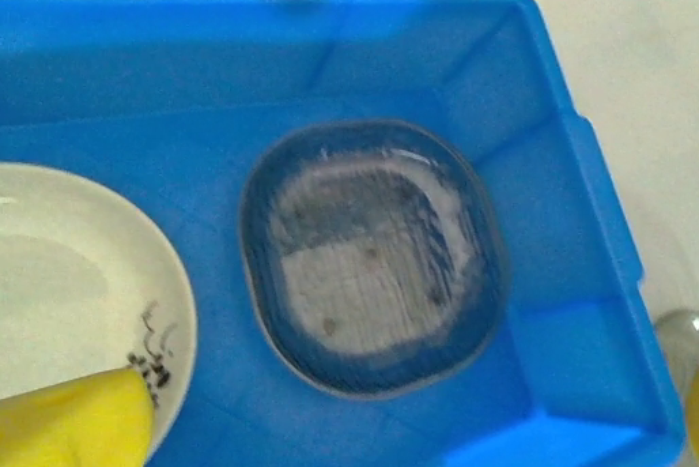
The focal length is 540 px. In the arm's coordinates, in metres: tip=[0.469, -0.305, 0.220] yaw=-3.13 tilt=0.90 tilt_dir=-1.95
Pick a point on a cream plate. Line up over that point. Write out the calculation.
Cream plate: at (55, 279)
Spot straight below the gripper: (249, 400)
Offset right in the image: about -0.089 m
Offset up in the image: about 0.049 m
Image right, in the arm's axes = (cos(yaw), sin(yaw)) = (cos(-3.13), sin(-3.13)) = (-1.000, -0.012)
Image up, in the arm's axes = (-sin(yaw), cos(yaw)) = (0.012, -1.000)
Move = offset right * image right + offset up * image up = -0.089 * (-1.000, -0.012) + 0.049 * (0.012, -1.000) = (0.090, -0.048) m
New position = tip + move = (0.469, -0.305) + (0.090, -0.048) = (0.559, -0.353) m
Length of the move = sqrt(0.090^2 + (-0.048)^2) = 0.102 m
Lined up before the move (within 0.02 m)? 0.102 >= 0.02, so no
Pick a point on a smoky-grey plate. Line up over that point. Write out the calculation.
Smoky-grey plate: at (367, 259)
Spot straight below the gripper: (249, 400)
Offset right in the image: about 0.054 m
Offset up in the image: about 0.070 m
Image right, in the arm's axes = (cos(yaw), sin(yaw)) = (cos(-3.13), sin(-3.13)) = (-1.000, -0.012)
Image up, in the arm's axes = (-sin(yaw), cos(yaw)) = (0.012, -1.000)
Move = offset right * image right + offset up * image up = 0.054 * (-1.000, -0.012) + 0.070 * (0.012, -1.000) = (-0.053, -0.071) m
New position = tip + move = (0.469, -0.305) + (-0.053, -0.071) = (0.416, -0.376) m
Length of the move = sqrt((-0.053)^2 + (-0.071)^2) = 0.089 m
Lined up before the move (within 0.02 m)? 0.089 >= 0.02, so no
